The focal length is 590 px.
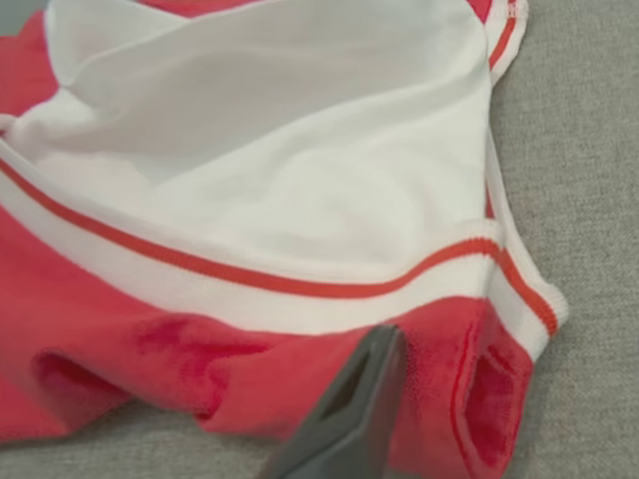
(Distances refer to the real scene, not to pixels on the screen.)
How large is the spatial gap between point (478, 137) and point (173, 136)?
82mm

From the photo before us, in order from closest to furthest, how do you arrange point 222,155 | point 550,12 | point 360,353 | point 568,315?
point 360,353 → point 568,315 → point 222,155 → point 550,12

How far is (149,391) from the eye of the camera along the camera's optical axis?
0.464 feet

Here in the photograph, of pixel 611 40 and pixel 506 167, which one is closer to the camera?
pixel 506 167

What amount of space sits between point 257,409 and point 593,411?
6.9 cm

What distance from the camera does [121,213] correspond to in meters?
0.162

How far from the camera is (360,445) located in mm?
82

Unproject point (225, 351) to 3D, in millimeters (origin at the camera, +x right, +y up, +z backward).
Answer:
(-19, -24, -137)

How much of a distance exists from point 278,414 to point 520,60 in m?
0.148

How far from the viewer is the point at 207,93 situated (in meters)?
0.178

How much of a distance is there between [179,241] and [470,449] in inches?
3.34

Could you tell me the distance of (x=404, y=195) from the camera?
14.3cm

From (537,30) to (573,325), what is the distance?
134 mm

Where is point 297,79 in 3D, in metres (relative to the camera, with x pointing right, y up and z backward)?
(-0.005, 0.044, -0.178)

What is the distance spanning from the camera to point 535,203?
153mm

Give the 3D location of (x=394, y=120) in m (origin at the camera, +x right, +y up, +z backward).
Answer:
(0.021, 0.033, -0.169)

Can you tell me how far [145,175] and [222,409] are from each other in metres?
0.071

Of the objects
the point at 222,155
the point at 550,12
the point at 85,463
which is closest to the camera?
the point at 85,463

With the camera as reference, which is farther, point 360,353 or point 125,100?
point 125,100

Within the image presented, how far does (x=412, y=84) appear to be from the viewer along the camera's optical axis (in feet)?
0.580

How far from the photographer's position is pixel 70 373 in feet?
0.498

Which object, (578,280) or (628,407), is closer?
(628,407)

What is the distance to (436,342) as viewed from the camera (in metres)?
0.104
